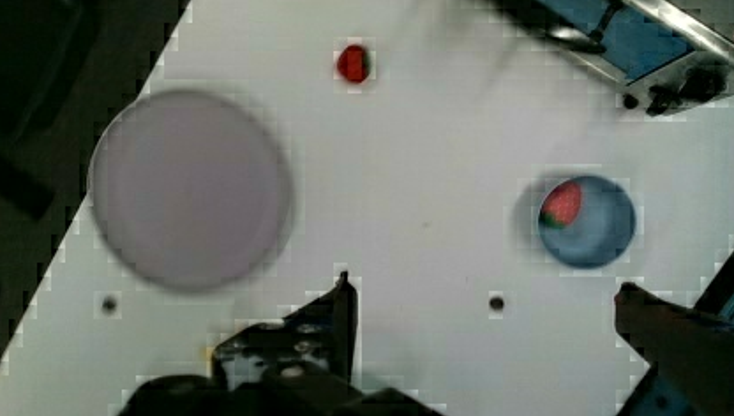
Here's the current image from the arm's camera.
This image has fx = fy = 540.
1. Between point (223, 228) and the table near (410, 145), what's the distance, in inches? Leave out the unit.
8.7
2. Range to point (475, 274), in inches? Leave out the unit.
23.1
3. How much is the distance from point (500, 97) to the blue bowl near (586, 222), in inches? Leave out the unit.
6.5
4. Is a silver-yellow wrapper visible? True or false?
false
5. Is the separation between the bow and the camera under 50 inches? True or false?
no bow in view
